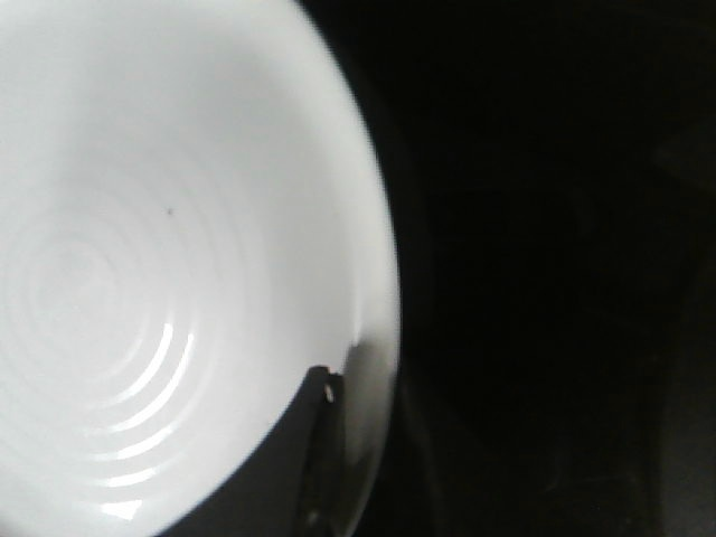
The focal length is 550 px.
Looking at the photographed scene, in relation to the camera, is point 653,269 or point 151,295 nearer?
point 653,269

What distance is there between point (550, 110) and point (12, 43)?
0.125 meters

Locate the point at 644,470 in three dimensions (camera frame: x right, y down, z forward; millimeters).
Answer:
(57, 43, 112)

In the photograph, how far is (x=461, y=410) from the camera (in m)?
0.128

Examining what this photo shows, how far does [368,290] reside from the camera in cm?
10.7

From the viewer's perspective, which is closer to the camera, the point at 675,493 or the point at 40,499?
the point at 675,493

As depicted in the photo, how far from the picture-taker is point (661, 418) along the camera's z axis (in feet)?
0.360

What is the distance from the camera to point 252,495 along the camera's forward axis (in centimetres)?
6.1

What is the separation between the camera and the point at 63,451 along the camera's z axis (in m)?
0.143

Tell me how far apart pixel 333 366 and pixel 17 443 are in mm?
95

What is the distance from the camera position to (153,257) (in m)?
0.131

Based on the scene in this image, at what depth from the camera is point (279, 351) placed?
4.82 inches

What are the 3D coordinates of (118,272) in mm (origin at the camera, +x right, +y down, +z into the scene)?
(-59, 4, 134)

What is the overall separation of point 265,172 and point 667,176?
0.083m

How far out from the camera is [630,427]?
0.375 ft

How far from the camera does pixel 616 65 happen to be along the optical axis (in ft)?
0.366

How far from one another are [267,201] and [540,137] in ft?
0.198

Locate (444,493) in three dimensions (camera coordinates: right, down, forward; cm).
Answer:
(0.9, 2.7, 6.2)

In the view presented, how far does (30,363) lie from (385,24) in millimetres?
123

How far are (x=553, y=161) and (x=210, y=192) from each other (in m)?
0.076
